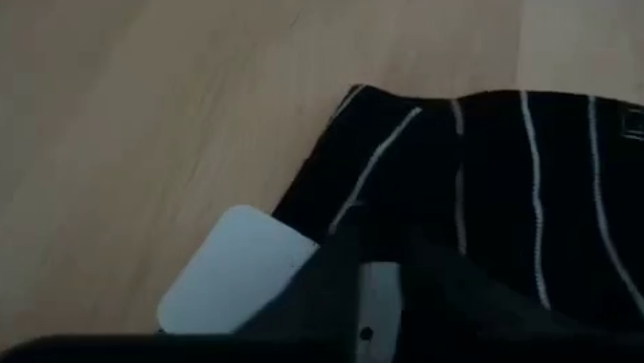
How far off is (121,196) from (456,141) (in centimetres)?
9.0

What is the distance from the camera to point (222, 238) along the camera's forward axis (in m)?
0.11

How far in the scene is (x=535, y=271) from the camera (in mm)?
106

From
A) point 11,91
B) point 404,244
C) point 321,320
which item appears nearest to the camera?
point 321,320

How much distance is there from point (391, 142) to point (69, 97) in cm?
9.2

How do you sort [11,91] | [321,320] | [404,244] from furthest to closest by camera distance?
[11,91] → [404,244] → [321,320]

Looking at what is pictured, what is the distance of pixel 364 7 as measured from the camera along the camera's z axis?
0.14 m

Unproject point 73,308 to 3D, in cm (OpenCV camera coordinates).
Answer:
(-5.6, 2.9, 10.1)

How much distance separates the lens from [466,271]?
7.7cm

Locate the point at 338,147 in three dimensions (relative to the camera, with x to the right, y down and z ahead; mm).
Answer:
(5, -9, 121)

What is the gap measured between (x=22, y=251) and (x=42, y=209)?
11mm

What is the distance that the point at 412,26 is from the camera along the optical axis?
0.14 metres

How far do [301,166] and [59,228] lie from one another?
0.06 meters

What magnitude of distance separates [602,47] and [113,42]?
0.524 feet

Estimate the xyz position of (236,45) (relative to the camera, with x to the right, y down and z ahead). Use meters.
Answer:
(-0.027, -0.042, 0.136)

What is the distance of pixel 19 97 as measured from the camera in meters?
0.12

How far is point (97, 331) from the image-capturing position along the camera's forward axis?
0.10 m

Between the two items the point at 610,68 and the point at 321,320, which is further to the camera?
the point at 610,68

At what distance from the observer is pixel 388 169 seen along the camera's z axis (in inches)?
4.60

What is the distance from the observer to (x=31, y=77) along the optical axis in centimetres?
12.7

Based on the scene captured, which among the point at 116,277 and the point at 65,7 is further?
the point at 65,7

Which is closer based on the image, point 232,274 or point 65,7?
point 232,274

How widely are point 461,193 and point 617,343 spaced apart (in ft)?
0.27
